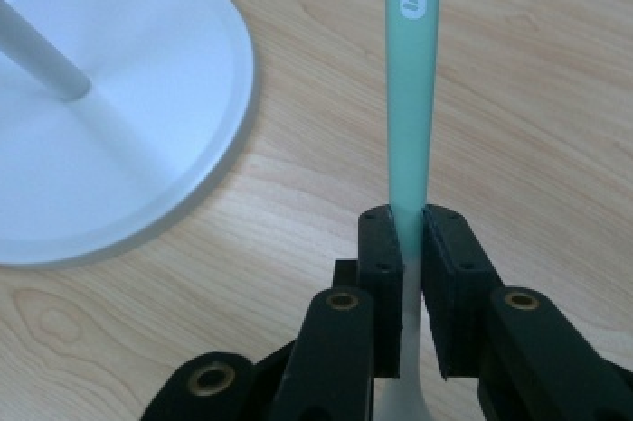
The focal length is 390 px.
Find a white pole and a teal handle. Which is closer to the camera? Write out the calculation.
White pole: pixel (18, 40), depth ≈ 18.5 cm
Teal handle: pixel (415, 26), depth ≈ 7.7 cm
Depths: 7.7 < 18.5
Closer: teal handle
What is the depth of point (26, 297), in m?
0.193
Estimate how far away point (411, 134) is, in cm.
8.9
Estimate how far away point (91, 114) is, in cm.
21.8
